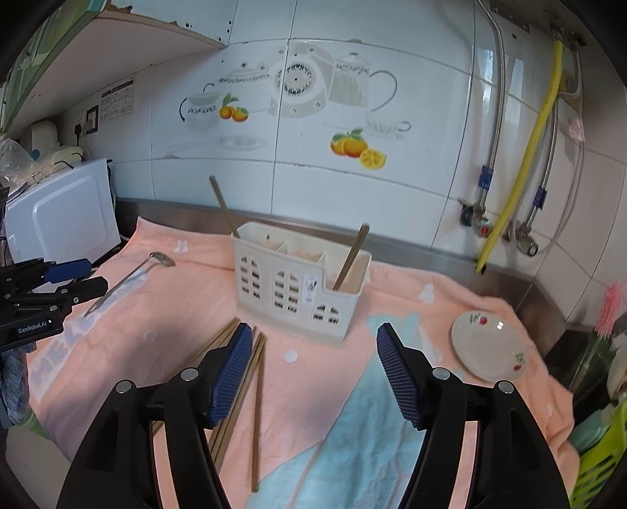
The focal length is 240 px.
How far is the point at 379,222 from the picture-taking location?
1.444ft

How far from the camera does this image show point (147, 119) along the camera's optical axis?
38.9 cm

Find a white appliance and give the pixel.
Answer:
(59,217)

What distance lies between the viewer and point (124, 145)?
1.411 ft

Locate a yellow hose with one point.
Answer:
(521, 172)

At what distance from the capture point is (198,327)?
13.81 inches

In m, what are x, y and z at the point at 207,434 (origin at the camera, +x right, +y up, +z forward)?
(-0.124, -0.198, 0.213)

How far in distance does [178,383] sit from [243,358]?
3.6cm

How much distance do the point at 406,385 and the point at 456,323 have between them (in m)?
0.396

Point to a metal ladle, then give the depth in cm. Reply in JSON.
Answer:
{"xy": [129, 276], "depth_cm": 39.3}

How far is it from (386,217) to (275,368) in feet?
1.063

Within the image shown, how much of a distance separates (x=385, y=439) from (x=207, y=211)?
1.688 feet

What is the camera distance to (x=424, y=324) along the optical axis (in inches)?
16.55

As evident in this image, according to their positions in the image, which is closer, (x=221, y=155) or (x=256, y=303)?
(x=256, y=303)

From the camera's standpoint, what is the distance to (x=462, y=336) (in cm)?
37.3

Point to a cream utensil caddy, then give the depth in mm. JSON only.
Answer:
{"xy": [298, 288], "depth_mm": 319}

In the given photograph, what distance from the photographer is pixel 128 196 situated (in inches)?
20.14

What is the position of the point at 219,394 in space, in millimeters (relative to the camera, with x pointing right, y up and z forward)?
(-31, -43, 69)

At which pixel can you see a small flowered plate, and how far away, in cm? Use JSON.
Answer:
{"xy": [488, 354], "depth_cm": 34.0}

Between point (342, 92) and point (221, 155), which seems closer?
point (342, 92)

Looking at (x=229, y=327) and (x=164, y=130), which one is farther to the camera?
(x=164, y=130)

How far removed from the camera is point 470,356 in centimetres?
33.8
